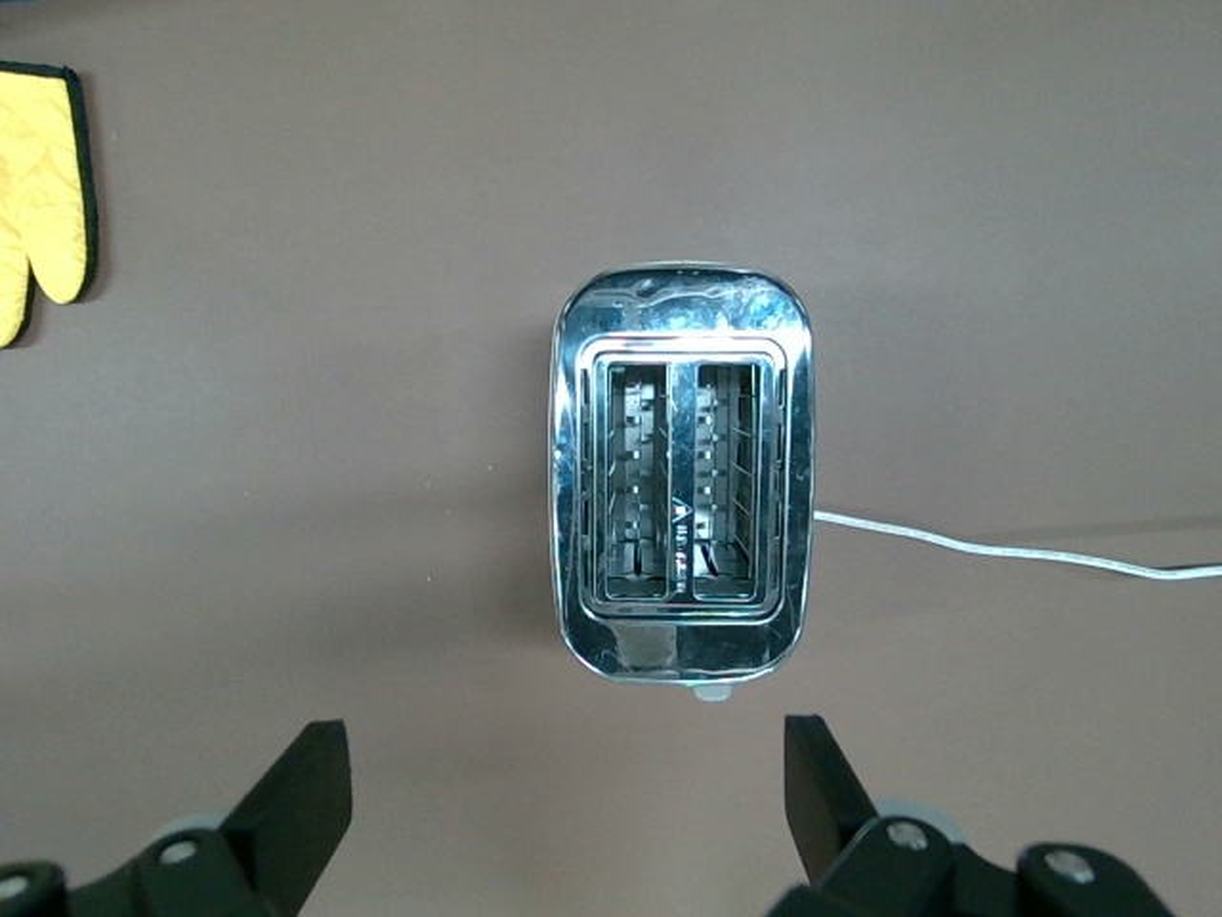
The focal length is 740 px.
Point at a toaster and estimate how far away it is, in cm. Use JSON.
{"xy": [686, 497], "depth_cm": 42.0}
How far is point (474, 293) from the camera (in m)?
0.590
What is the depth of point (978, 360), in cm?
58.4
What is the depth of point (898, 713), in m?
0.618
